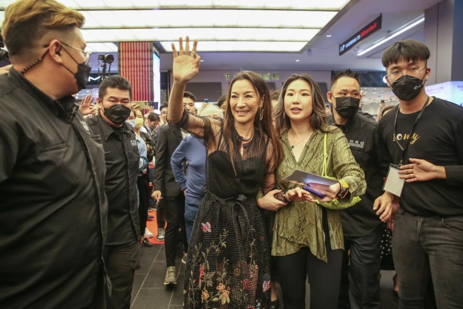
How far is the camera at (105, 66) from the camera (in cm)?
355.7
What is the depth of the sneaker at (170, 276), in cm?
295.7
